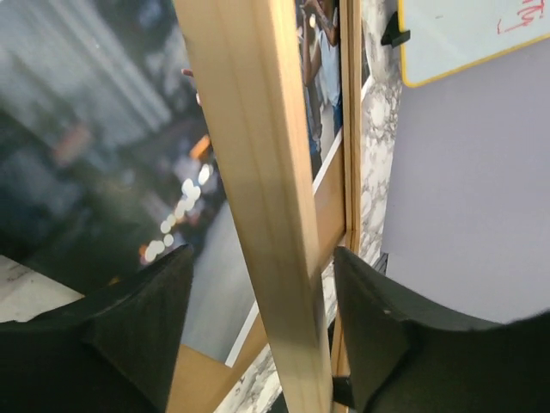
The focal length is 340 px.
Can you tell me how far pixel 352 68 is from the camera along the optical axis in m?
0.370

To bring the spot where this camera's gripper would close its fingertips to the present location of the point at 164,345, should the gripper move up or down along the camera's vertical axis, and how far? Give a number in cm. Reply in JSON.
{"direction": "down", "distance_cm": 2.6}

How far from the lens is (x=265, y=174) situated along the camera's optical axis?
0.092 meters

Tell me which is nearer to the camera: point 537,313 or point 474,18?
point 474,18

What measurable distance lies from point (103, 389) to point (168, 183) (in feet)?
0.464

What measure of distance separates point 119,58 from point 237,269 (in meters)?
0.178

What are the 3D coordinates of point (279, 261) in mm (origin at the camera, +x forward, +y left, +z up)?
(109, -1, -16)

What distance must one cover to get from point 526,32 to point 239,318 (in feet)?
1.965

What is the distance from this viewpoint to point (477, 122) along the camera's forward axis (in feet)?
2.044

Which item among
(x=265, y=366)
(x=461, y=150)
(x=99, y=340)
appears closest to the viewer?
(x=99, y=340)

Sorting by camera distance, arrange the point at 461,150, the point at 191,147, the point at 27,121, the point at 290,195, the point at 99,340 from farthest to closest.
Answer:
1. the point at 461,150
2. the point at 191,147
3. the point at 27,121
4. the point at 290,195
5. the point at 99,340

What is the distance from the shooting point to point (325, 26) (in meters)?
0.325

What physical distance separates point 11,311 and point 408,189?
0.707 meters

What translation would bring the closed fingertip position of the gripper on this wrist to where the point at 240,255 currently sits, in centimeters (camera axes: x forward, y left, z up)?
(13.3, 2.5, -1.9)

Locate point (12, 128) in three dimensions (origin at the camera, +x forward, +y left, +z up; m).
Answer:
(0.129, 0.103, 0.032)

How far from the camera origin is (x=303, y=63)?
302 mm

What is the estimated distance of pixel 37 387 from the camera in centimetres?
5.7

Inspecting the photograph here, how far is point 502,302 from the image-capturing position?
2.322 ft

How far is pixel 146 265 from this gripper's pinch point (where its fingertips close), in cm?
8.7

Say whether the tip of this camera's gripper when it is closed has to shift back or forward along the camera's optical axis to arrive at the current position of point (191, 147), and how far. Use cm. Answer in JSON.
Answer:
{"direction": "forward", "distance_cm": 6.0}

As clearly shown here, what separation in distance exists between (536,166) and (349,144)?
1.344 feet

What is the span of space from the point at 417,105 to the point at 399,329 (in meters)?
0.683

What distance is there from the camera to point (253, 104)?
0.082 metres

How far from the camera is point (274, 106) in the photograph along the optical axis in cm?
8.1

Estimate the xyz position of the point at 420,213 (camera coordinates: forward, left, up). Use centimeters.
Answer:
(72.8, -30.9, -0.7)

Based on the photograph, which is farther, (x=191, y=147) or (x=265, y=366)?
(x=265, y=366)
